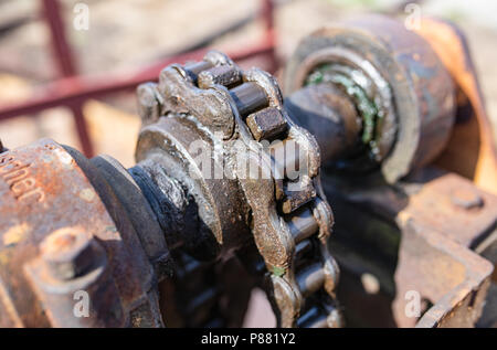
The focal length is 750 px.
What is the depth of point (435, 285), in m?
0.621
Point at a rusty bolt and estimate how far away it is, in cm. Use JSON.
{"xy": [69, 252], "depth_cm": 41.9}
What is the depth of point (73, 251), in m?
0.419
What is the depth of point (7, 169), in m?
0.462
